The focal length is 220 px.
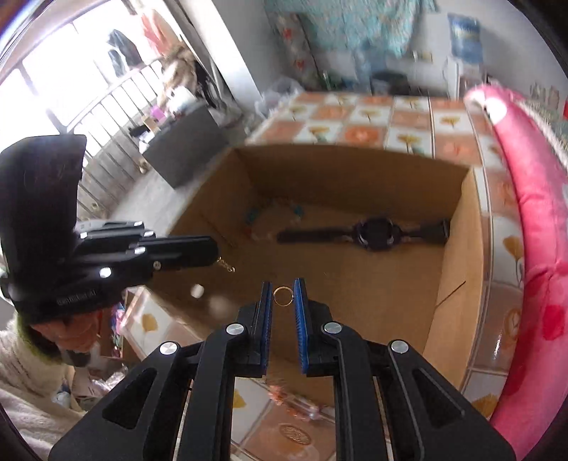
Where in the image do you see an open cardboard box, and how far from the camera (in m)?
(458, 227), 0.181 m

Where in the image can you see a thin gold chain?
(225, 264)

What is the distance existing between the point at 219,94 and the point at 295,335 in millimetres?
1935

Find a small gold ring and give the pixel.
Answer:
(283, 295)

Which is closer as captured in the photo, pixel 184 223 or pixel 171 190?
pixel 184 223

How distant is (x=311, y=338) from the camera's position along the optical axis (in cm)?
7.6

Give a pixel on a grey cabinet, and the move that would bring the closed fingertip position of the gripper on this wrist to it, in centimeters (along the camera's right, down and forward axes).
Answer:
[177, 149], offset (-72.4, -62.8, 117.5)

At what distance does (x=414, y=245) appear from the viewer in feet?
0.78

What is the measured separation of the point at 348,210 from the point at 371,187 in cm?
6.1

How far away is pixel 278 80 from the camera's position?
1452mm

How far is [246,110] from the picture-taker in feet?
5.40

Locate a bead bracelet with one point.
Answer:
[256, 220]

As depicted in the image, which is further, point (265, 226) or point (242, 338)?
point (265, 226)

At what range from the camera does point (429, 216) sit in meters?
0.23

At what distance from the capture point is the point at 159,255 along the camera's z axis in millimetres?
108

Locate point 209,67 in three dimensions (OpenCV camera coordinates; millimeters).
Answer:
(-589, -1365, 1324)

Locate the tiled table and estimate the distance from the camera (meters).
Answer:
[408,138], 0.344 meters

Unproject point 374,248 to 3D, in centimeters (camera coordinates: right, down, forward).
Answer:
(11.3, 1.7, 25.0)

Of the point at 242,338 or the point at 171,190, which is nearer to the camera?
the point at 242,338

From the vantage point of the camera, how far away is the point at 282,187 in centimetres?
32.3

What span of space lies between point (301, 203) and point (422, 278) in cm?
20.7

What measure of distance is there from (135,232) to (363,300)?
233 mm

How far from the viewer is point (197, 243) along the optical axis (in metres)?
0.12
